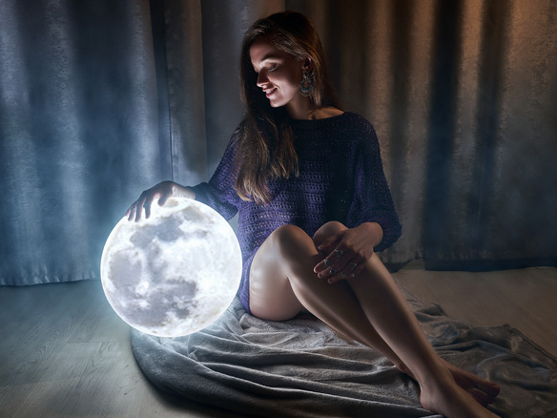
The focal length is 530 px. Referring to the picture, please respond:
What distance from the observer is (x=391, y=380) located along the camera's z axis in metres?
1.55

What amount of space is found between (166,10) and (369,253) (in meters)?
1.34

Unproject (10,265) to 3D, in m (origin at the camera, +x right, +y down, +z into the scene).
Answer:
(-1.21, 0.26, 2.37)

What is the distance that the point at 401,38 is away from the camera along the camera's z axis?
91.9 inches

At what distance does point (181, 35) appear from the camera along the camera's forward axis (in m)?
2.14

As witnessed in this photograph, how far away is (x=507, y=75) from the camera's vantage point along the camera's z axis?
7.87 ft

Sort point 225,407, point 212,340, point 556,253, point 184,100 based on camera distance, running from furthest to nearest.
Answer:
point 556,253 → point 184,100 → point 212,340 → point 225,407

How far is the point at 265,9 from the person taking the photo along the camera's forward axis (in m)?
2.14

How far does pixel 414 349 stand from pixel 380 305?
14 cm

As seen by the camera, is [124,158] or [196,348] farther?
[124,158]

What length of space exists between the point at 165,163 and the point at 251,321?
86cm

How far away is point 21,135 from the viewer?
2244 mm

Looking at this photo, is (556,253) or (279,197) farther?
(556,253)

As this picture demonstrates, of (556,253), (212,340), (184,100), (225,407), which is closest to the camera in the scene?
(225,407)

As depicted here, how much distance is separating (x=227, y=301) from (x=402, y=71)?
1.38 m

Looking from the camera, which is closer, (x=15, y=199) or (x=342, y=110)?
(x=342, y=110)

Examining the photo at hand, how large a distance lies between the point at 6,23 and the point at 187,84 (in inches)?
30.2

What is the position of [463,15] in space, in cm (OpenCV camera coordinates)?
(79, -83, 230)

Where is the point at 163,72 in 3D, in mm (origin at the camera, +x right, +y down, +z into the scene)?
(-498, -593, 2292)

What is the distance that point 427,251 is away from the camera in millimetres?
2585

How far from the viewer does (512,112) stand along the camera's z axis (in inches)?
96.6

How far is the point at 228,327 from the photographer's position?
6.08 ft

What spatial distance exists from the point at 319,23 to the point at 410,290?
3.98 ft
